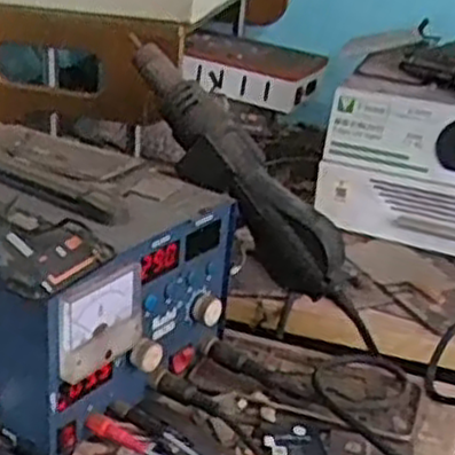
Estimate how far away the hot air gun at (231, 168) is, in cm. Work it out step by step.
Endpoints: (133, 56), (342, 284)
True size ≈ 22.7 cm
Size in pixels = sqrt((342 - 133)^2 + (284 - 56)^2) = 309 px
Focal length ≈ 840 px
Depth = focal length * true size / size in pixels = 840 * 22.7 / 309 = 61.7 cm
